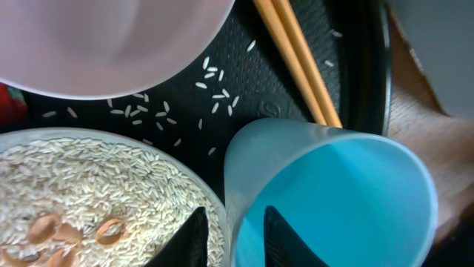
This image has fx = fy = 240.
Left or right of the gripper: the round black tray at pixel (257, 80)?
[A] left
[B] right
[B] right
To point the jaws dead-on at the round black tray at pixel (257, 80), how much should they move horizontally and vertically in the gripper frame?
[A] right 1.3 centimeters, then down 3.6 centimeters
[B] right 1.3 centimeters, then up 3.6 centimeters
[B] right 1.3 centimeters, then up 3.6 centimeters
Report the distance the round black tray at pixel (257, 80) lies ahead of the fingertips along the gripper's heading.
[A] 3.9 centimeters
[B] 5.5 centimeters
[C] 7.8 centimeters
[C] 7.8 centimeters
